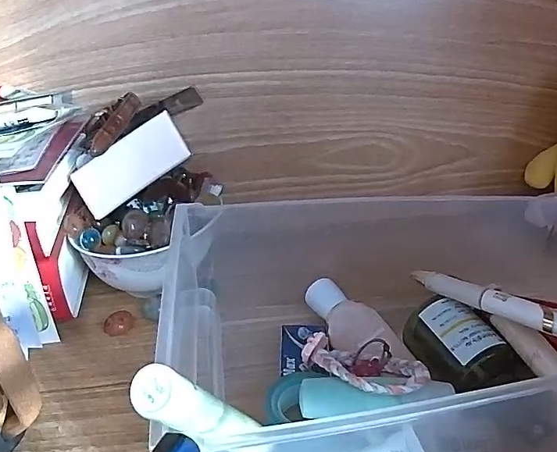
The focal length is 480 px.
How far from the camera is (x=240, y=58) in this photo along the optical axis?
13.42 inches

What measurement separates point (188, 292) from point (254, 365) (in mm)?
57

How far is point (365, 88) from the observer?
1.198 feet

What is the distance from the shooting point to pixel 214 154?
1.211 ft

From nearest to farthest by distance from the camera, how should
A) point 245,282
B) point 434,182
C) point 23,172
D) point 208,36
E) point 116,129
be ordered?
point 23,172
point 116,129
point 245,282
point 208,36
point 434,182

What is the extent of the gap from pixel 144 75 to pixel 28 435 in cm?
24.6

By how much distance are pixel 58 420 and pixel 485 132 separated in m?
0.40

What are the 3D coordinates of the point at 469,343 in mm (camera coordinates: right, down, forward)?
(91, 56, 213)

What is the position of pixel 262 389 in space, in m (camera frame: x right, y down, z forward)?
(-0.010, 0.086, 0.249)

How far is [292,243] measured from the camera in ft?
0.94

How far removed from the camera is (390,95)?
1.214 feet

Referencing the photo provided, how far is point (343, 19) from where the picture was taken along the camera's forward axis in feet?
1.10

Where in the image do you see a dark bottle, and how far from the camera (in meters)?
(458,336), 0.218 meters

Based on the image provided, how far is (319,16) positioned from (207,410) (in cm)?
29.1

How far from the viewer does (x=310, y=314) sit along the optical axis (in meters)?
0.30

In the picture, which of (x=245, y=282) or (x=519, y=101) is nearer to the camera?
(x=245, y=282)

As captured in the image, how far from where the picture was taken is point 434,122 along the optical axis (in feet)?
1.27

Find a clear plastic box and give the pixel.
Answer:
(363, 205)

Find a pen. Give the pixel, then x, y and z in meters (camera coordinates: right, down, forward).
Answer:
(537, 317), at (0.114, 0.039, 0.188)

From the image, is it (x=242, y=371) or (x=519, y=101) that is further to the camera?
(x=519, y=101)

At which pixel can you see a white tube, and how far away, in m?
(192,403), 0.131 m
